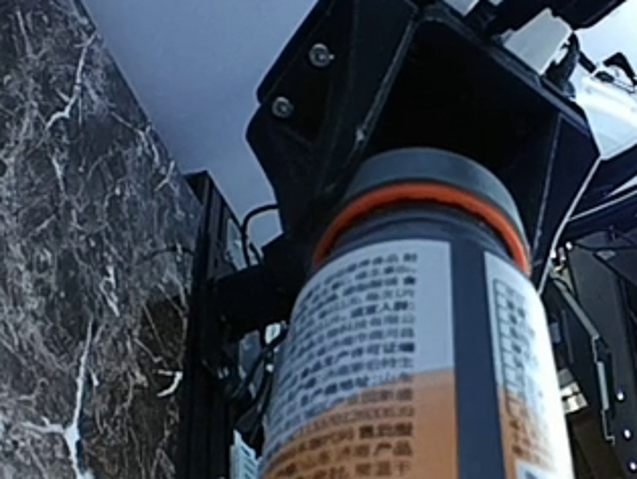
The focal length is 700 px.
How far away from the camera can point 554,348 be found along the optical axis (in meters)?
1.161

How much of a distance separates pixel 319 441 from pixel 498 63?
14.1cm

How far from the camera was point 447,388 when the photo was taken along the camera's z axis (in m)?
0.097

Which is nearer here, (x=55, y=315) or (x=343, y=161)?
(x=343, y=161)

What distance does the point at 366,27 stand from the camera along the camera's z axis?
18.0 centimetres

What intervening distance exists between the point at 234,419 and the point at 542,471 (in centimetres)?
57.7

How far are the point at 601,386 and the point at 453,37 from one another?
81.8cm

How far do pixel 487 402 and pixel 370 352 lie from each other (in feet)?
0.064

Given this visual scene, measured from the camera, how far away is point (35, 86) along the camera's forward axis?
508mm

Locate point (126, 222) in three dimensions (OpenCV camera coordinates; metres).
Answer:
(-0.166, -0.013, 0.589)

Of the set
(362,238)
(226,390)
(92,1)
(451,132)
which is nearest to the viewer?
(362,238)

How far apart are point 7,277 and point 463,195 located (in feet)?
1.108

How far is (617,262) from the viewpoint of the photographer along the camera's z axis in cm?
99.9

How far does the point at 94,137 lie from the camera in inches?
23.11

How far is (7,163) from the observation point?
17.26 inches

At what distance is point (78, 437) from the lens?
403mm

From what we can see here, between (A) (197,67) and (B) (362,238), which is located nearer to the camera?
(B) (362,238)

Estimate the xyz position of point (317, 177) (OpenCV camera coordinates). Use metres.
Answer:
(0.000, -0.014, 0.159)

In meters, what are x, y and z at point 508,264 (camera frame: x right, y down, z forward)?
(0.035, 0.005, 0.127)

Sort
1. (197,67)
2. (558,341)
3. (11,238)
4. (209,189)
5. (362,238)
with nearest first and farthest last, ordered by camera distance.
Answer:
(362,238)
(11,238)
(197,67)
(209,189)
(558,341)

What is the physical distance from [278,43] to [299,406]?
0.712 meters

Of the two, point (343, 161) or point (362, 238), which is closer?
point (362, 238)

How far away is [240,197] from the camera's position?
901 millimetres
